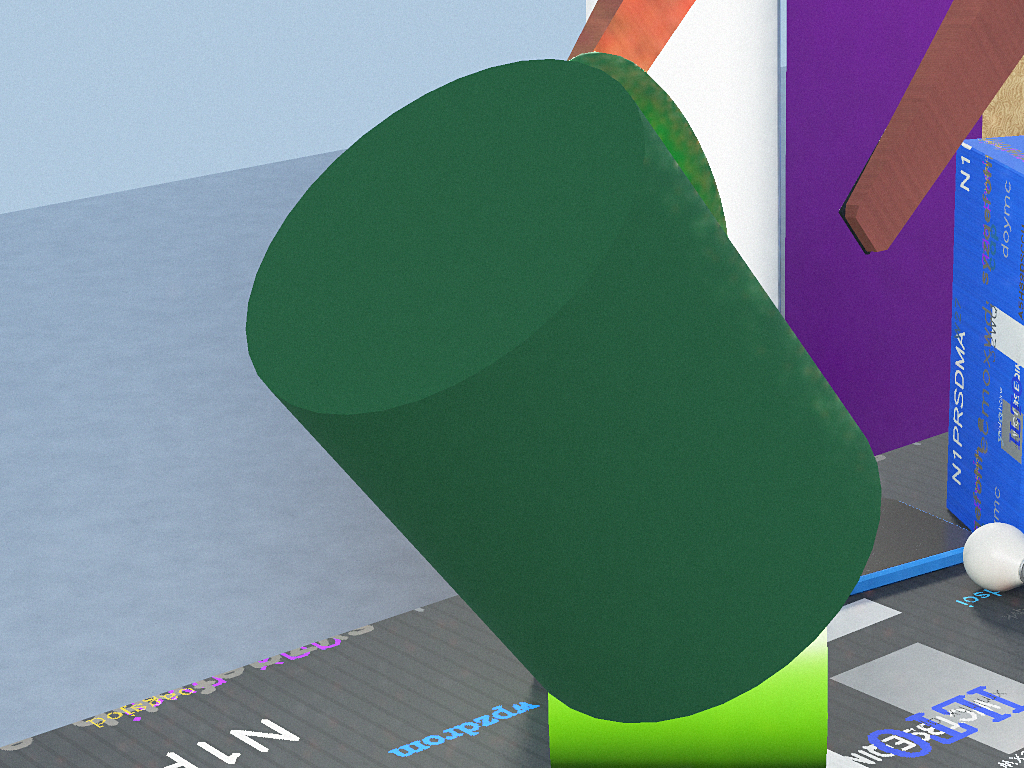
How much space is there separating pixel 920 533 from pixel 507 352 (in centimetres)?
81.3

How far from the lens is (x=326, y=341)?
0.37 metres

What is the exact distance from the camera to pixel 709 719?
0.74m

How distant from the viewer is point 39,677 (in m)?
3.20

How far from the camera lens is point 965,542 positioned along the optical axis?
1.12 meters

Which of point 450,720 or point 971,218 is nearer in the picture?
point 450,720

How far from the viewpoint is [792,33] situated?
341.7 cm

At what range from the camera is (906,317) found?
11.031 ft

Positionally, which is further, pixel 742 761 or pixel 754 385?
pixel 742 761

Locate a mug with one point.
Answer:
(571, 386)

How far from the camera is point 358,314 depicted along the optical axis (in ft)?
1.23

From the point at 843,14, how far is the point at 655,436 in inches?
119.74

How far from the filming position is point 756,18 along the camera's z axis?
731 millimetres

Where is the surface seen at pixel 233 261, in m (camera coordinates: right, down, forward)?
(-0.601, -0.265, 5.247)

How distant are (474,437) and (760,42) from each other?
1.310 ft

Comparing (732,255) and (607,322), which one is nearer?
(607,322)

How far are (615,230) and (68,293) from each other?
15.664 ft

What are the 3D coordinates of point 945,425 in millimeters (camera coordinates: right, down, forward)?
(597, 57, 3348)
